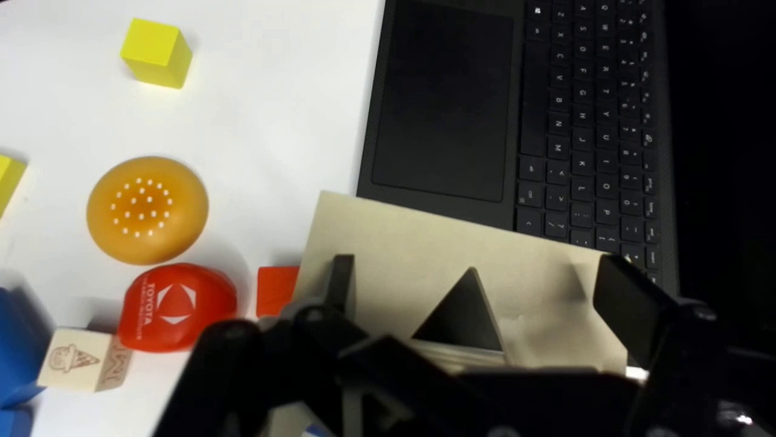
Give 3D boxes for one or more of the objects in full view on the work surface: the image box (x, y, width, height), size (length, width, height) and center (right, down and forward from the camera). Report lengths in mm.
yellow block: [121, 18, 71, 71], [35, 34, 25], [-153, -108, 301] mm

